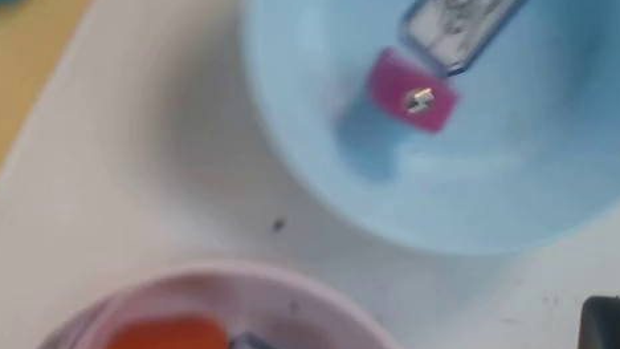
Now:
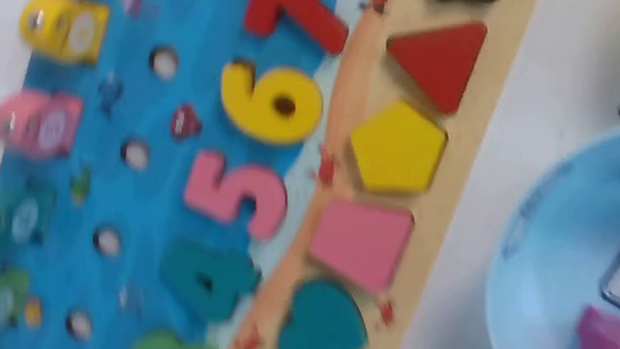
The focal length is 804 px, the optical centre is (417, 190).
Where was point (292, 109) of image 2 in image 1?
out of view
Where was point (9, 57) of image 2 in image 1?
out of view
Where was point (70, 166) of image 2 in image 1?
out of view
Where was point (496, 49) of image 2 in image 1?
out of view
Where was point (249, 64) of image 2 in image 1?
out of view
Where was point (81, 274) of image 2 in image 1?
out of view
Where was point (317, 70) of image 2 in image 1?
out of view
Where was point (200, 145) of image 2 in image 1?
out of view
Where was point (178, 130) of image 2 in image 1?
out of view
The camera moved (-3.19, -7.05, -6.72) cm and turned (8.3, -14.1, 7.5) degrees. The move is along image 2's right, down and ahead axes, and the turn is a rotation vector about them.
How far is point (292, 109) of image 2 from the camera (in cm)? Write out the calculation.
In image 1: out of view, so can't triangulate
Estimated depth: about 31.5 cm
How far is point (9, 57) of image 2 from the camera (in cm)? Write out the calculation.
In image 1: out of view, so can't triangulate
Estimated depth: about 33.6 cm
